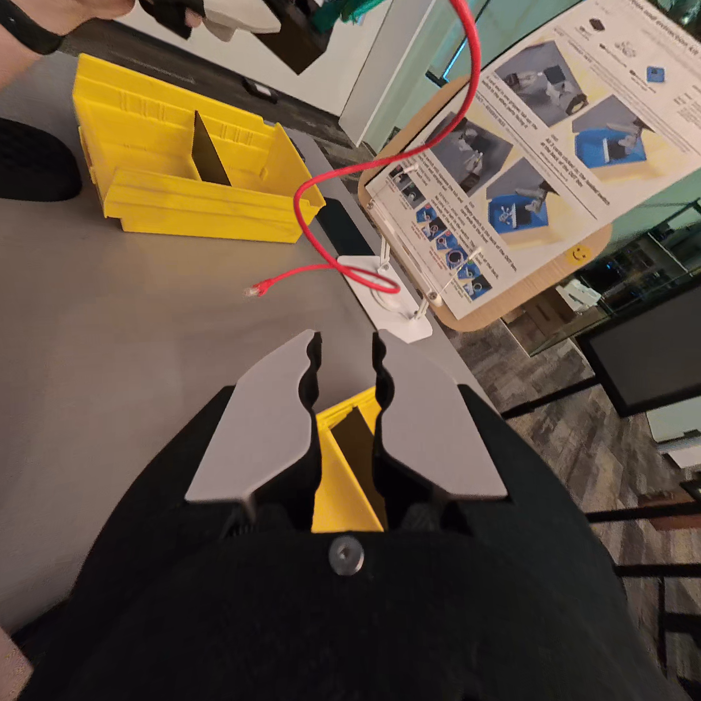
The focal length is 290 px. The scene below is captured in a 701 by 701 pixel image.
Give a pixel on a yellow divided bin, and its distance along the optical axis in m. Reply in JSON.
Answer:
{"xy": [190, 182], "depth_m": 0.360}

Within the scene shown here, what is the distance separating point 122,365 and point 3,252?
0.170 m

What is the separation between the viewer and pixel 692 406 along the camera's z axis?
3.099 m

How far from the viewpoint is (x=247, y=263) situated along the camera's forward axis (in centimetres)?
47.5

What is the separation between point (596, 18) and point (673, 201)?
6.473m

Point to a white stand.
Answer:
(387,299)

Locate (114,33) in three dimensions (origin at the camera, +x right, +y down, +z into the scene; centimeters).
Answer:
(-153.8, -206.9, 191.9)

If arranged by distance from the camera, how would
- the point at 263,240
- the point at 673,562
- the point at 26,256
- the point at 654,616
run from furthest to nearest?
the point at 673,562, the point at 654,616, the point at 263,240, the point at 26,256

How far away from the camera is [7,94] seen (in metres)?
0.407

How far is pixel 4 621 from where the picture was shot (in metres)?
0.198

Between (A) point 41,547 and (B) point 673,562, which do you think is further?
(B) point 673,562

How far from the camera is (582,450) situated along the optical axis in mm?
2250

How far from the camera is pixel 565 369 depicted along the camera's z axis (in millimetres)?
2931

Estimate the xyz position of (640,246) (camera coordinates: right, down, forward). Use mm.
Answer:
(4761, -1699, 4827)

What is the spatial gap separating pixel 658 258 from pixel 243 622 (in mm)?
6767

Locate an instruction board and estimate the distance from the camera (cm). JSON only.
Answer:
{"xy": [531, 163], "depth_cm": 39.4}

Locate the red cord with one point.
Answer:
(305, 228)

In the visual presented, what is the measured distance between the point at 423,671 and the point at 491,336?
269.7 centimetres

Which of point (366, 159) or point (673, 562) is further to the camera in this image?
point (366, 159)

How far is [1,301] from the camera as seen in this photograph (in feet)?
0.937

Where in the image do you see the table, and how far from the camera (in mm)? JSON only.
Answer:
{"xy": [133, 341], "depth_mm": 329}

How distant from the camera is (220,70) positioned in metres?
2.447
